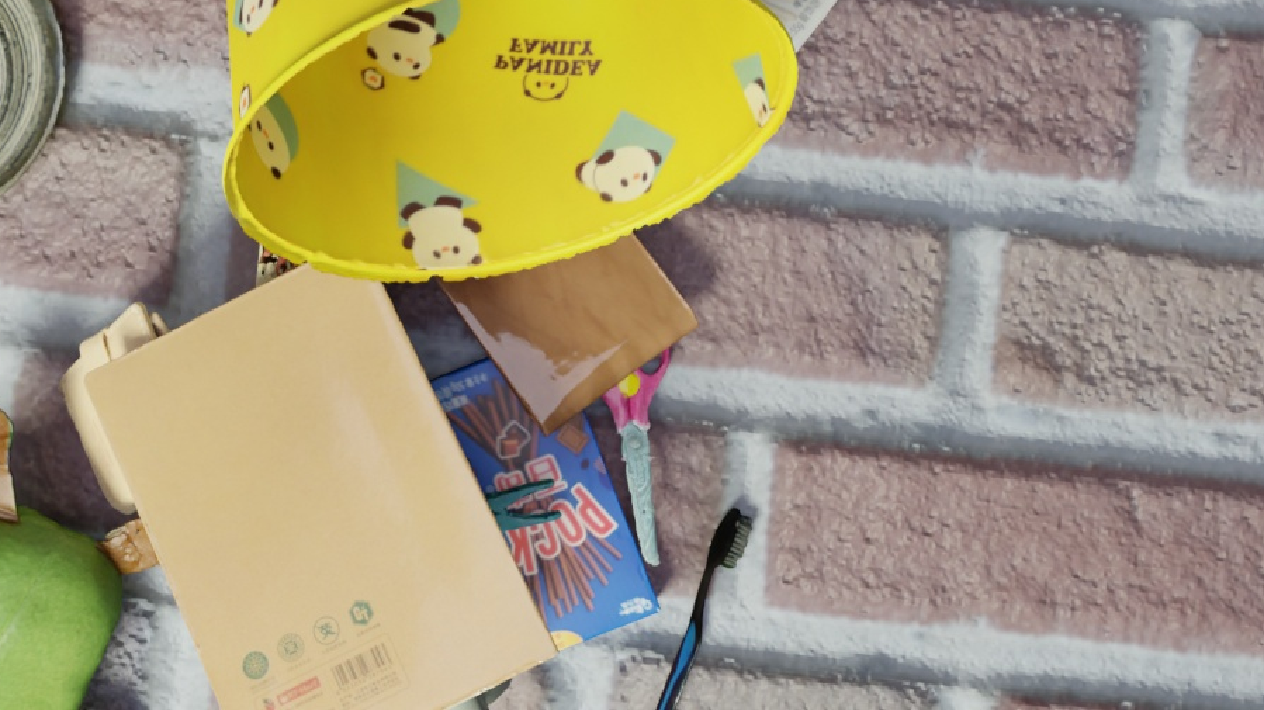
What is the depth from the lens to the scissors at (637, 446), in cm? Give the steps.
Edges: (663, 351), (651, 566)
Real size across the view ≈ 11.3 cm
Size in the image = √((663 - 651)² + (566 - 351)²) = 215 px
Focal length ≈ 1290 px
Depth = focal length · real size / size in the image = 1290 · 11.3 / 215 = 67.8 cm
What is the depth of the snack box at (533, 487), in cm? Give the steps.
Edges: (488, 360), (616, 630)
Real size across the view ≈ 15.7 cm
Size in the image = √((616 - 488)² + (630 - 360)²) = 299 px
Depth = focal length · real size / size in the image = 1290 · 15.7 / 299 = 67.7 cm
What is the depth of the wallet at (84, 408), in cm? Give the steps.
Edges: (143, 303), (108, 502)
Real size across the view ≈ 10.2 cm
Size in the image = √((143 - 108)² + (502 - 303)²) = 202 px
Depth = focal length · real size / size in the image = 1290 · 10.2 / 202 = 65.1 cm
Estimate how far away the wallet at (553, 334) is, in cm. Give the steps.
Edges: (492, 361), (647, 250)
Real size across the view ≈ 9.8 cm
Size in the image = √((647 - 492)² + (361 - 250)²) = 191 px
Depth = focal length · real size / size in the image = 1290 · 9.8 / 191 = 66.2 cm
